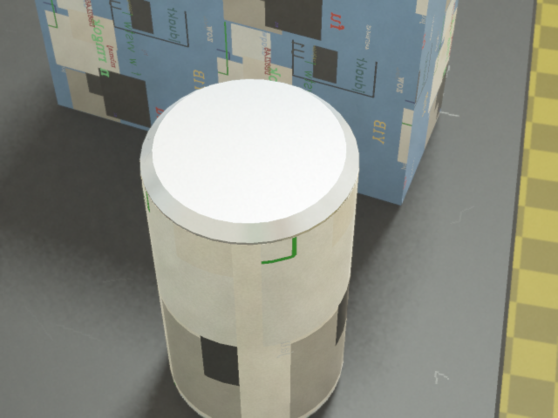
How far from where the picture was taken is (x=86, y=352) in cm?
42.6

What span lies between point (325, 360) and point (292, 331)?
35 millimetres

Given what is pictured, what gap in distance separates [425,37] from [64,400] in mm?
191

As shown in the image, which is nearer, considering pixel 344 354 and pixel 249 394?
pixel 249 394

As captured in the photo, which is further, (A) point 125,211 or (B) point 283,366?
(A) point 125,211

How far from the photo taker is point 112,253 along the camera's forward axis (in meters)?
0.456

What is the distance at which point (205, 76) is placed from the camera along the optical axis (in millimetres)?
456

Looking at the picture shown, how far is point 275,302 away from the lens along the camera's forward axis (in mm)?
336

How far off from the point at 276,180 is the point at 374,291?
13.6cm

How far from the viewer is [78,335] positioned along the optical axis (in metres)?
0.431

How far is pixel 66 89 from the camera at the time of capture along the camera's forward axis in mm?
498

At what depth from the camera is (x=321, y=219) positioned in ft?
1.036

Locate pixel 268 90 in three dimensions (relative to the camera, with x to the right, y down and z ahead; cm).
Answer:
(-0.3, -3.7, 34.4)

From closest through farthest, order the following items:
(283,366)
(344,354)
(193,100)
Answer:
(193,100) < (283,366) < (344,354)

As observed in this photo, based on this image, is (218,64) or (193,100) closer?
(193,100)

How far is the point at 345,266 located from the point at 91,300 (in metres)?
0.132

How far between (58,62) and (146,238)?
3.59 inches

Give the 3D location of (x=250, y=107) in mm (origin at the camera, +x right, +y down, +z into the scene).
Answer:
(-9, -31, 339)

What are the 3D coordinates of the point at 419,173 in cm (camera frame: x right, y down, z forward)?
(6.2, -1.6, 48.3)

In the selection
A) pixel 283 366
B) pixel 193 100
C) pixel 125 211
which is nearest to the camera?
pixel 193 100

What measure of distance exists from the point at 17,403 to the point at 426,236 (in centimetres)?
17.9

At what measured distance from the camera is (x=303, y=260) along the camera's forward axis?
0.325m

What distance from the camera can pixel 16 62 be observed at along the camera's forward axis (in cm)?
52.9
